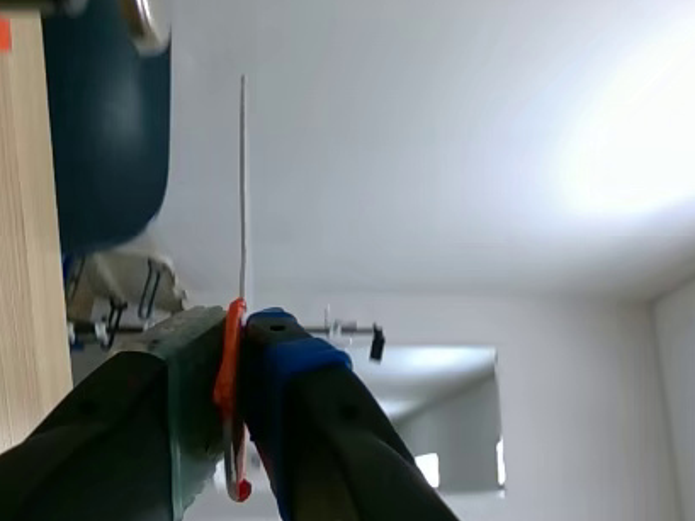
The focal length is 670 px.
quick q: the spot at pixel (288, 301) under 6 feet from the cam?
Answer: No.
Say the depth of the spot at pixel (418, 396). In feet, please.
Answer: 9.1
Tell me the distance between the camera and the spot at pixel (537, 375). In feet, please.
Answer: 8.2
Depth to the spot at pixel (583, 207), please. In feet, please.
Answer: 6.3
Which is closer: the spot at pixel (389, 301), the spot at pixel (468, 153)?
Answer: spot at pixel (468, 153)
What's the distance to the spot at pixel (31, 129) from the camera position? In feet, please.
Answer: 1.5
distance from the spot at pixel (468, 153) to the spot at pixel (537, 375)? In feet, please.
Answer: 3.9
